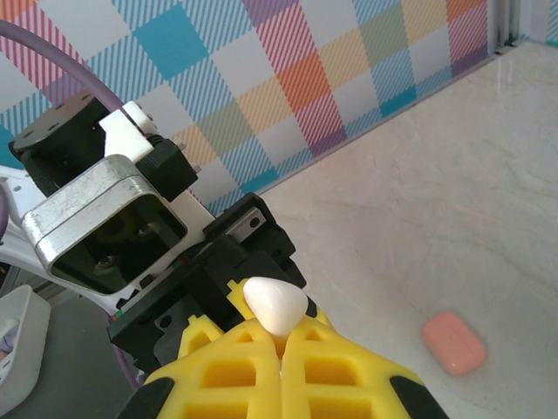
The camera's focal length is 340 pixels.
Seen from the camera, the point at (467, 279) lies at a depth of 40.0 centimeters.
The picture puts the point at (254, 222) at a depth of 17.9 centimeters.
The camera sees the point at (382, 175) at a depth of 57.0 centimeters.
A straight line from the point at (535, 405) to the point at (467, 279) would be 13.3 centimeters long.
